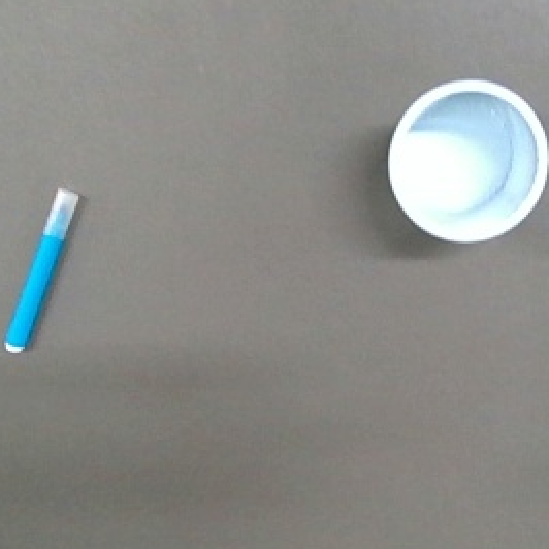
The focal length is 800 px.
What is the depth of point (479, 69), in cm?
53.3
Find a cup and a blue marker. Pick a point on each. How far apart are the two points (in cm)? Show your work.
Cup: pixel (467, 151), depth ≈ 53.7 cm
Blue marker: pixel (65, 203), depth ≈ 58.4 cm
Offset across the image ≈ 28.7 cm
Depth offset = 58.4 - 53.7 = 4.7 cm
Distance = √(offset across the image² + depth offset²) = √(28.7² + 4.7²) = 29.1 cm
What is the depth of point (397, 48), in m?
0.534
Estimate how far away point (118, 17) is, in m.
0.545
